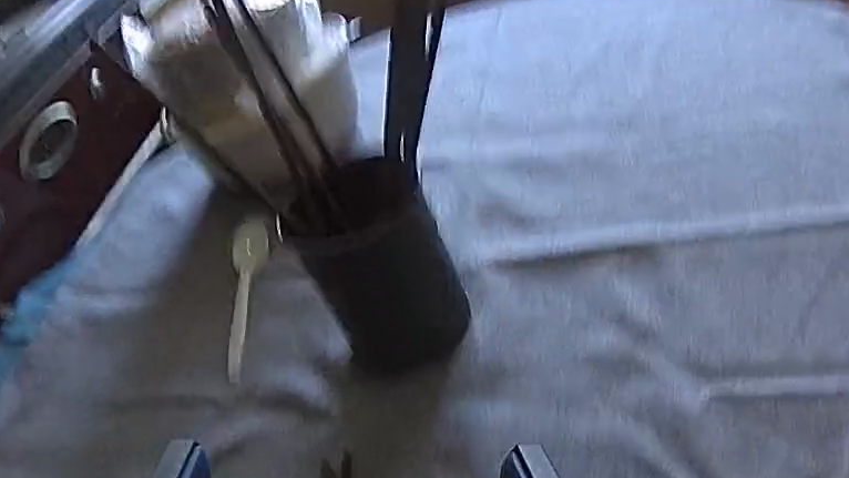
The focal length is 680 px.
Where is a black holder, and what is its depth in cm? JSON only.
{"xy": [388, 281], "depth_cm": 34.0}
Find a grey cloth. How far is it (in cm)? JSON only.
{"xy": [745, 231], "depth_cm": 34.9}
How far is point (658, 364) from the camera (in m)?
0.319
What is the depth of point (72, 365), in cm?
52.7
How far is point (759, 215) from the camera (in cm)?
35.2
